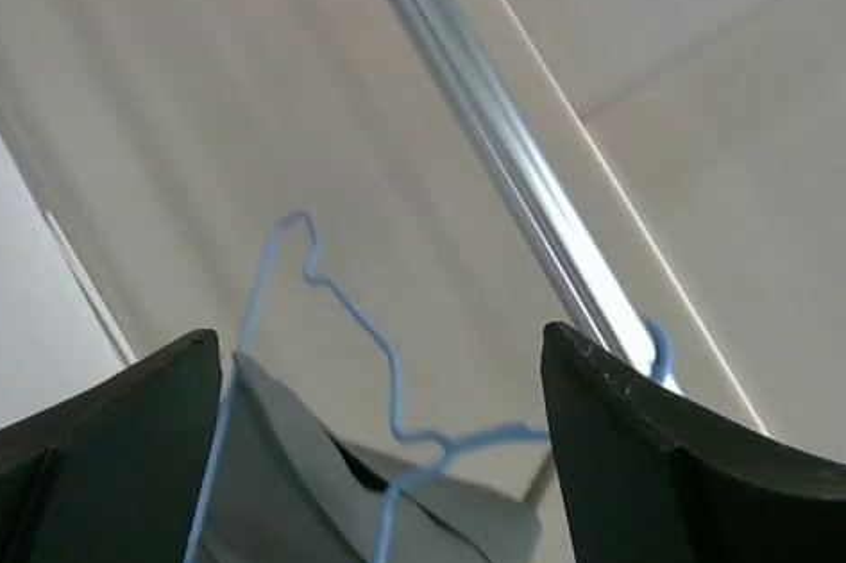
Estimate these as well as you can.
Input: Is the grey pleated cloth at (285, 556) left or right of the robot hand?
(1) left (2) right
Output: 1
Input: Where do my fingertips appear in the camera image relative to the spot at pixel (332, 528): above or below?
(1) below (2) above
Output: 2
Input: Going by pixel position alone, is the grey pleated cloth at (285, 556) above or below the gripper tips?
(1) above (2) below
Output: 2
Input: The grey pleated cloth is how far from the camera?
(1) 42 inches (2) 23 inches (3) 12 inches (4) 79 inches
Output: 3
